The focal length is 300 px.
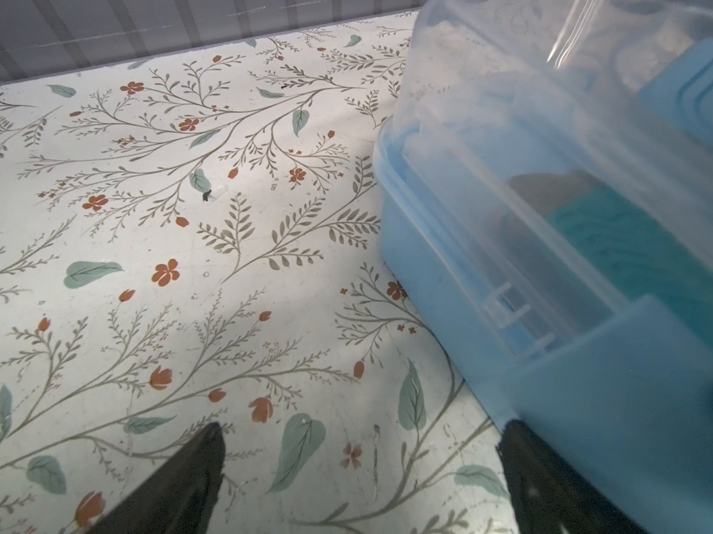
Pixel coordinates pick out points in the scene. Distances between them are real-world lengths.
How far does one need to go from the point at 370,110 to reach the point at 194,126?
0.486 feet

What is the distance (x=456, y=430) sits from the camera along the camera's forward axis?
0.149 metres

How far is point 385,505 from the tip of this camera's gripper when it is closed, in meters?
0.065

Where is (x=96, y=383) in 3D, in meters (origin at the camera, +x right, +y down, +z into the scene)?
(-0.133, 0.056, 0.157)

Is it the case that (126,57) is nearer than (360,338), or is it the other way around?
(360,338)

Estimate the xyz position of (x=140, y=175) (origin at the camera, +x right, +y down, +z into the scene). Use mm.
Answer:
(-159, -63, 225)

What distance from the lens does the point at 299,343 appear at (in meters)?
0.168

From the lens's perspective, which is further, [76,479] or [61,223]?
[61,223]

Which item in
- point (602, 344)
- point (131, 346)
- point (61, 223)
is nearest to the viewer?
point (602, 344)

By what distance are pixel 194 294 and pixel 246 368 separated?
0.182ft

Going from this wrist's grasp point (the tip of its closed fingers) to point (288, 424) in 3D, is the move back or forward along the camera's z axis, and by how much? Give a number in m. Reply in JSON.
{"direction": "forward", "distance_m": 0.055}

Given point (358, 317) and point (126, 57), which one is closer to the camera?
point (358, 317)

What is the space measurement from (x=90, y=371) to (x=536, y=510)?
0.204m

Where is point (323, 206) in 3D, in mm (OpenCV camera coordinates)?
(-23, -40, 215)

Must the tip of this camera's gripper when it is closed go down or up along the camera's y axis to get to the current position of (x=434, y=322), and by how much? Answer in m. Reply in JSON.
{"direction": "up", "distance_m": 0.023}

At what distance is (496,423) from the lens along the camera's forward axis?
0.147 meters

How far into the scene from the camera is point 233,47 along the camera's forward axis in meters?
0.308

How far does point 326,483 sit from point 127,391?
0.361 feet

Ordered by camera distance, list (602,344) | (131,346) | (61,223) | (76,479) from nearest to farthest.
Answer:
(602,344)
(76,479)
(131,346)
(61,223)

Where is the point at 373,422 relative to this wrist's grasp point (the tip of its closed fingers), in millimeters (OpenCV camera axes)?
(7, 22, 56)

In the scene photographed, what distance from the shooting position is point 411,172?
0.406ft

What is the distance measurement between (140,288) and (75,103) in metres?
0.197

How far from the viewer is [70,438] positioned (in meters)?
0.146

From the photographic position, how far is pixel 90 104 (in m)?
0.261

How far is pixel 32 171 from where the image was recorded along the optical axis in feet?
0.735

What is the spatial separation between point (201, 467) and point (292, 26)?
1.415 feet

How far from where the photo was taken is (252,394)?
0.511 feet
